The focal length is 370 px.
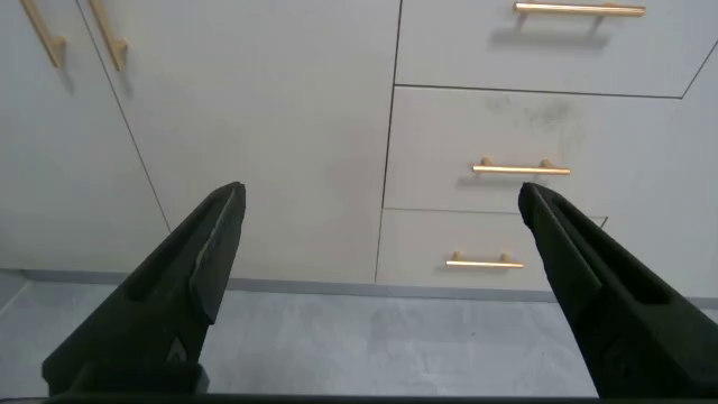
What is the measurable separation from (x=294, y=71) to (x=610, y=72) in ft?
1.52

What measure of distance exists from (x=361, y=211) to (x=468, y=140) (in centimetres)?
25.1

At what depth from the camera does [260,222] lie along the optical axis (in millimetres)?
783

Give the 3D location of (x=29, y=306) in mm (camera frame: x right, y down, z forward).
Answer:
(-748, 242, 830)

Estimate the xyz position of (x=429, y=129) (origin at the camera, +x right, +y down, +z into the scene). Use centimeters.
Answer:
(11.8, -11.8, 60.7)

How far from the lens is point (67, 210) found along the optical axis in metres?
0.77

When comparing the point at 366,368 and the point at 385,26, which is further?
the point at 366,368

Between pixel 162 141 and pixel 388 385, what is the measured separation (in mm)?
630

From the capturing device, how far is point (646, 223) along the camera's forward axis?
728 millimetres

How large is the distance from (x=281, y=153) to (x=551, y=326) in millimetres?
710

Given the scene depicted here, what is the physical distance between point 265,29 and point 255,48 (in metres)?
0.03

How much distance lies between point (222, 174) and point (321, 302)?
0.37 metres

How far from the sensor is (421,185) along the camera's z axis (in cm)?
68.9

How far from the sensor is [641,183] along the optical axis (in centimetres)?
66.1

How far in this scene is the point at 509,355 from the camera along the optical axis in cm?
78.1

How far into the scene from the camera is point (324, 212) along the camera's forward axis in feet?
2.48

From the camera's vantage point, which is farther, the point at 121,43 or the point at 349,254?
the point at 349,254

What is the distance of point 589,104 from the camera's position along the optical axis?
0.56 metres

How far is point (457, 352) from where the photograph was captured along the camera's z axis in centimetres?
77.9

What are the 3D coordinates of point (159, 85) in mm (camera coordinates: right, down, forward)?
(-315, -184, 581)
